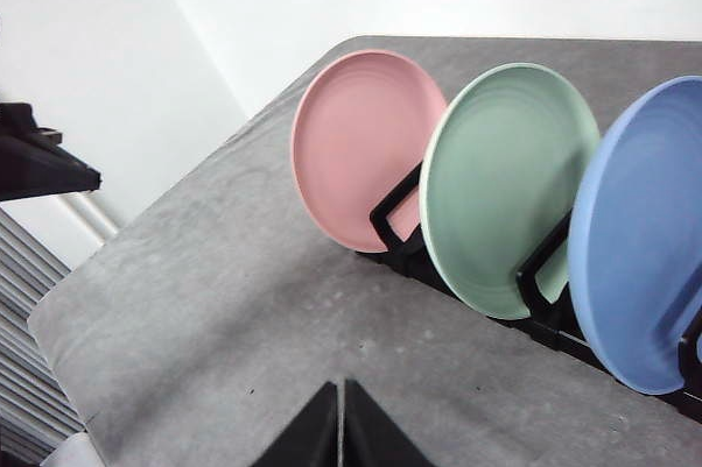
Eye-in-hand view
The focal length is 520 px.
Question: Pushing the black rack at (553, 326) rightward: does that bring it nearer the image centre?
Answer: No.

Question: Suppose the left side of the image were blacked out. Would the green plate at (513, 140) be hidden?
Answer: No.

